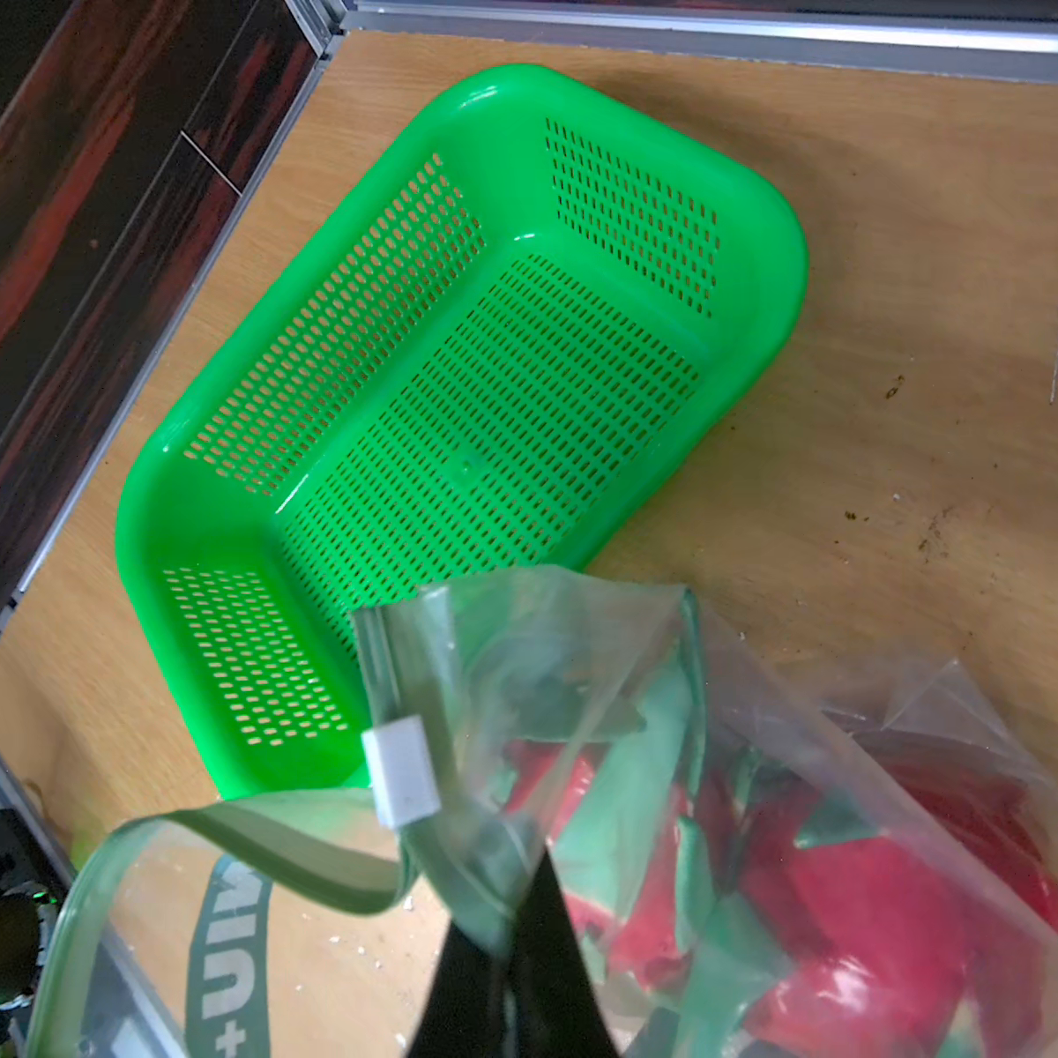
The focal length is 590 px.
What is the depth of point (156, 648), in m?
0.33
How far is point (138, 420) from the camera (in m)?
0.56
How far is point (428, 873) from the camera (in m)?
0.07
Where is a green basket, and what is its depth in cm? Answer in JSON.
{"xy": [534, 306], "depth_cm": 40.8}
